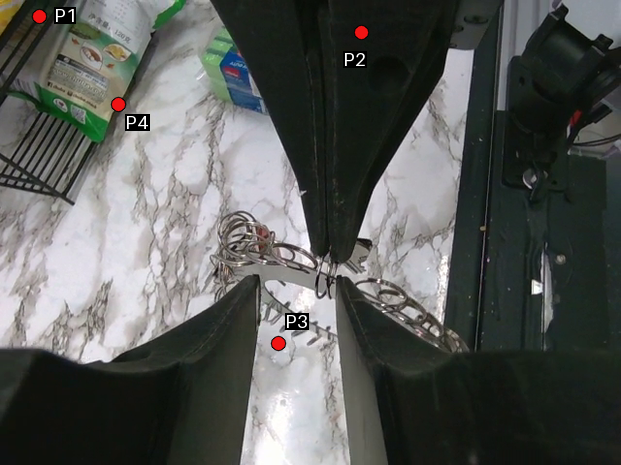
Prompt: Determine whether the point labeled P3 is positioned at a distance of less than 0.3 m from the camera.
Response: No

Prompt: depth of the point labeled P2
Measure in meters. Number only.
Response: 0.069

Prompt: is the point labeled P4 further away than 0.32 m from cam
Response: Yes

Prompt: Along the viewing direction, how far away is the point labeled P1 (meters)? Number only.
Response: 0.395

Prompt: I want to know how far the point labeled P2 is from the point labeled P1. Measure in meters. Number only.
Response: 0.481

